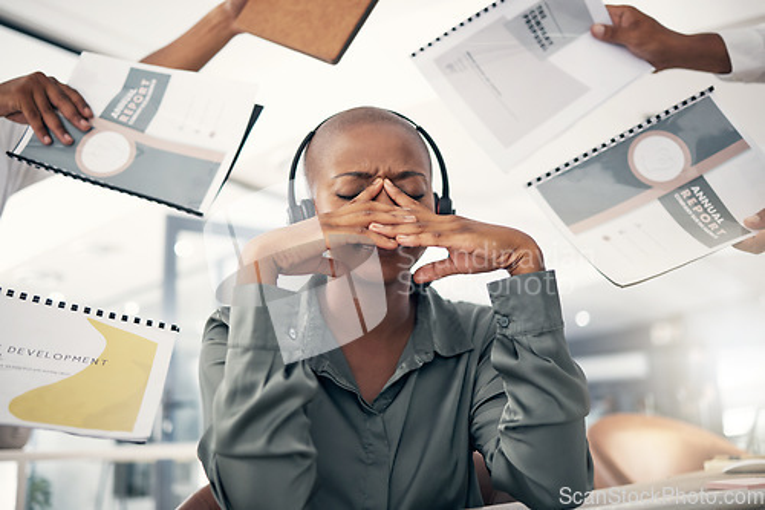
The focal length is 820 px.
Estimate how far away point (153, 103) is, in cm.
100.0
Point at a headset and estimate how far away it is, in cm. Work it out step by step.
Pixel: (308, 204)
Edges: (288, 186), (445, 169)
Apparent size = sqrt((445 - 288)^2 + (186 - 169)^2) = 158 px
Physical size ≈ 19.2 cm
Distance from the camera = focal length * physical size / apparent size = 820 * 19.2 / 158 = 99.6 cm
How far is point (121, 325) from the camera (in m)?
0.952
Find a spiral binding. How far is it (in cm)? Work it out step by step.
Pixel: (621, 137)
Edges: (527, 186), (713, 88)
Apparent size = sqrt((713 - 527)^2 + (186 - 88)^2) = 210 px
Physical size ≈ 26.3 cm
Distance from the camera = focal length * physical size / apparent size = 820 * 26.3 / 210 = 102.7 cm
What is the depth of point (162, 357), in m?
0.960
